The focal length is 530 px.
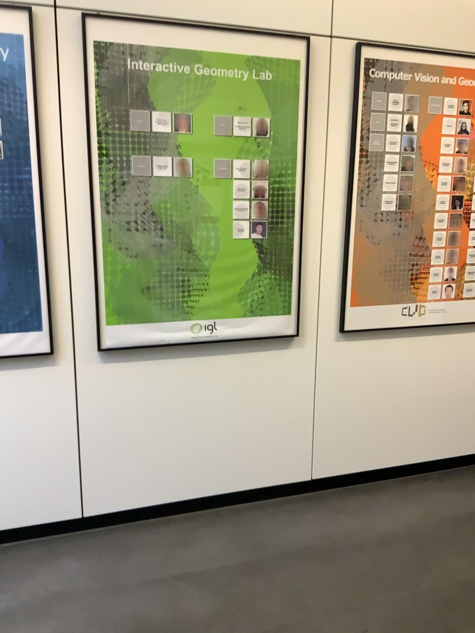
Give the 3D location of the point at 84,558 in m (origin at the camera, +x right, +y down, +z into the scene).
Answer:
(-0.62, 1.02, 2.16)

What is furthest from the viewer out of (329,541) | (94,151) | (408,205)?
(408,205)

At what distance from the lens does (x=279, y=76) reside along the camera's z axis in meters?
2.21

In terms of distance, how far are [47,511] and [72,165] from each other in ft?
4.85

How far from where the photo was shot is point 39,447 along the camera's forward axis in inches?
88.2

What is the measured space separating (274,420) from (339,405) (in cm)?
35

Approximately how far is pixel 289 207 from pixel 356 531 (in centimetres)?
148

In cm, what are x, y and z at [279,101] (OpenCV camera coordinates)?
(18, -88, 223)

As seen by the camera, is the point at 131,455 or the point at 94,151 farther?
the point at 131,455

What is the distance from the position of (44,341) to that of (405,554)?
1.74m

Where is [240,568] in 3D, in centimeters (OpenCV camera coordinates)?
(1, 104, 212)

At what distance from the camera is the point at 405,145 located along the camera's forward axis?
2.45 m

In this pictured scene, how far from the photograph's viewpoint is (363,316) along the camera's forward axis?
102 inches

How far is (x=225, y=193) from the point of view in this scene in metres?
2.24

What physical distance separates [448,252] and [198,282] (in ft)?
4.20

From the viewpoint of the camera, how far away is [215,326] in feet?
7.70

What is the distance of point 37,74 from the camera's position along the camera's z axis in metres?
1.95

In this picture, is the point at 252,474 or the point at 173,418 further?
the point at 252,474

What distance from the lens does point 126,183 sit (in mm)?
2105

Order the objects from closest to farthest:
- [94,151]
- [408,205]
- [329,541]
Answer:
[94,151] → [329,541] → [408,205]

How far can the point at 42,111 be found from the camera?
198 cm

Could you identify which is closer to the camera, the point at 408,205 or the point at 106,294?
the point at 106,294

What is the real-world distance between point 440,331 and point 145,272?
1.56 m
